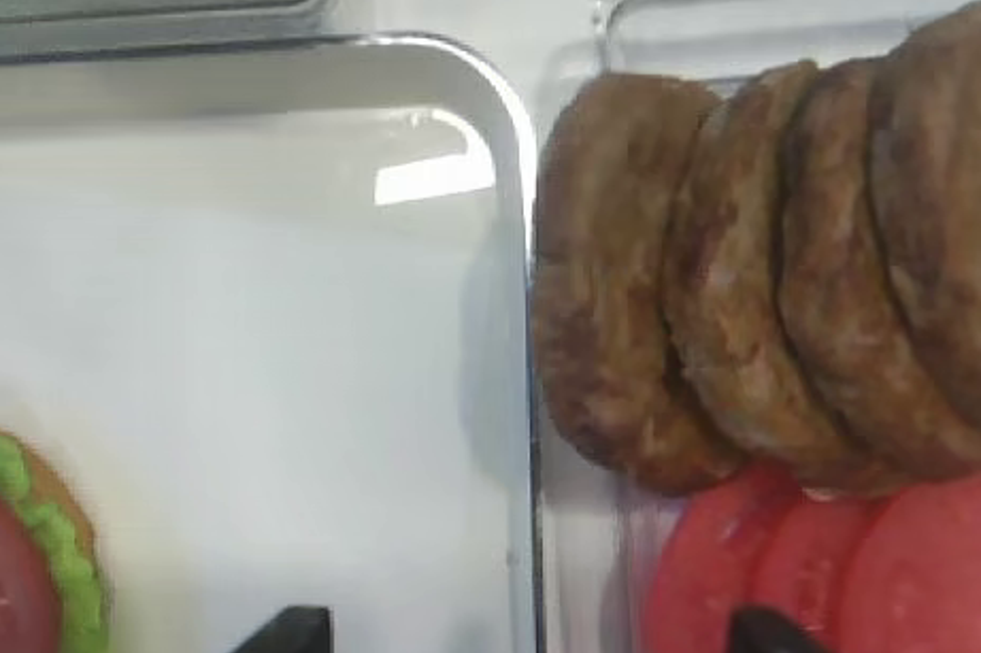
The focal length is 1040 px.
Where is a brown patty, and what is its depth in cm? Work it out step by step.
Pixel: (618, 152)
Edge pixels: (613, 74), (645, 486)
Apparent size = √((645 - 613)² + (486 - 74)²) = 413 px
Real size ≈ 8.2 cm
Distance = focal length × real size / apparent size = 1040 × 8.2 / 413 = 20.6 cm
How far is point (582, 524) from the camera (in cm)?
27.6
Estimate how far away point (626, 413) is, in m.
0.20
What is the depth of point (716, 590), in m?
0.25
